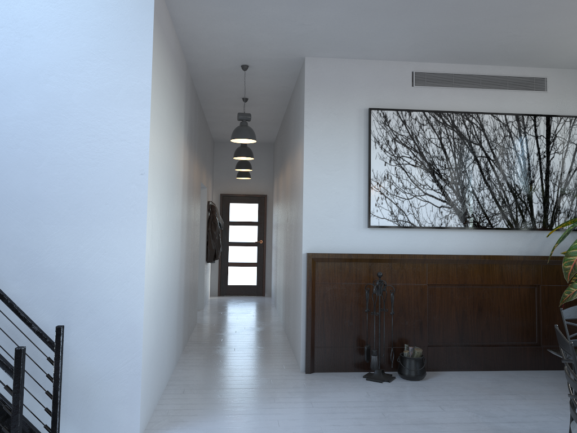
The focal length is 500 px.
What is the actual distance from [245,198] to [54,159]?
24.3 ft

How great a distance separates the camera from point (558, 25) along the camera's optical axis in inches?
174

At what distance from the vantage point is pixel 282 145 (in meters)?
8.35

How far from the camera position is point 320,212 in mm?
5263

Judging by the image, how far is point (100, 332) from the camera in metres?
3.45

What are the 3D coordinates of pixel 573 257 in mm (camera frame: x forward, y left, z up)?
(4514, -2575, -556)

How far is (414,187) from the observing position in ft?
17.5

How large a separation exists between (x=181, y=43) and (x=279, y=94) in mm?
2088

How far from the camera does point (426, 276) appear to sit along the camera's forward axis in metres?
5.28

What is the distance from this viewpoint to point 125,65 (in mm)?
3576

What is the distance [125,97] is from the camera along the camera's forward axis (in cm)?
356

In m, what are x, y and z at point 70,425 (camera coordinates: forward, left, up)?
(3.39, 1.48, -1.55)

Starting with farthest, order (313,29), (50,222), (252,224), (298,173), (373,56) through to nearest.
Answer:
(252,224) → (298,173) → (373,56) → (313,29) → (50,222)

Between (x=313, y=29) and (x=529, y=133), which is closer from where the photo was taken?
(x=313, y=29)

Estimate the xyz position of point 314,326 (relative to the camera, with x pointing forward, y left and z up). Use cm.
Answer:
(514, -26, -134)

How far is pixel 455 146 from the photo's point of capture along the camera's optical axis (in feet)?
17.7

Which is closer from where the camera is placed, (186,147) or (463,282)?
(463,282)

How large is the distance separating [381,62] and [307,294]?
261cm

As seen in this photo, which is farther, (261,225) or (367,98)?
(261,225)

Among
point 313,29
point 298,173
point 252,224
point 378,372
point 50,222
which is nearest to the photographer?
point 50,222

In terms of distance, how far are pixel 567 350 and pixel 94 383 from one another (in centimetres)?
293

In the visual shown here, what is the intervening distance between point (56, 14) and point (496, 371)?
526cm

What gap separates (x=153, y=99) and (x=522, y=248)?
4.15m
